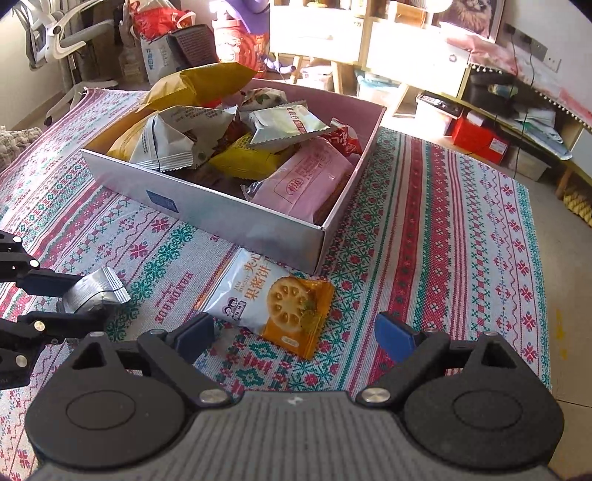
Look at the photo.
Where in the image can you see a biscuit packet? Don't guess: give can't see it if it isn't shown. (270, 296)
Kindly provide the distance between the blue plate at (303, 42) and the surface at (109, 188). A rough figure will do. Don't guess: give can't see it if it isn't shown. can't see it
